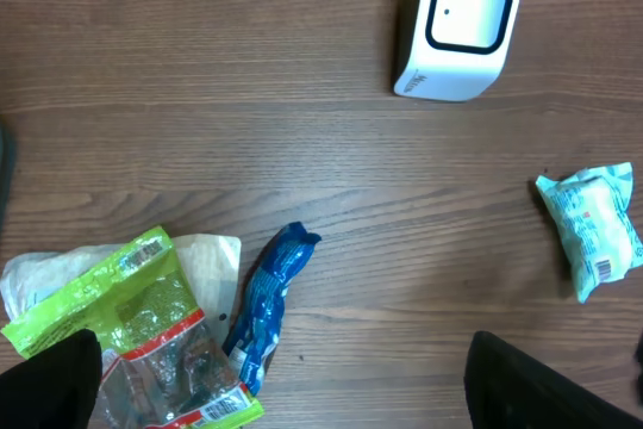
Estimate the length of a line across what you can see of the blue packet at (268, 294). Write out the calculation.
Actual size ≈ 15.0 cm
Opposite edges: (238, 372), (298, 222)
Size in the image = √((298 − 238)² + (372 − 222)²) = 162 px
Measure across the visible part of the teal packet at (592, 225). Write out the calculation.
Actual size ≈ 11.4 cm
Opposite edges: (582, 170), (603, 282)
Size in the image = √((603 − 582)² + (282 − 170)²) = 114 px
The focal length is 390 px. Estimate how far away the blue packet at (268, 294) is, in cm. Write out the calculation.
Distance = focal length × actual size / size in the image = 390 × 15.0 / 162 = 36.1 cm
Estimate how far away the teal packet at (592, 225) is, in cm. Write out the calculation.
Distance = focal length × actual size / size in the image = 390 × 11.4 / 114 = 39.0 cm
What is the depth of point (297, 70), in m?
0.40
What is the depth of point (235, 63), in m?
0.40
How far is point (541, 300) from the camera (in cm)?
40.7
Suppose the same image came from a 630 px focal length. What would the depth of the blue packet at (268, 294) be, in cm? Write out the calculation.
Distance = focal length × actual size / size in the image = 630 × 15.0 / 162 = 58.3 cm
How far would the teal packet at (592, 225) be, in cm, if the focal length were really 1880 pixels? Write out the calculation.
Distance = focal length × actual size / size in the image = 1880 × 11.4 / 114 = 188.0 cm
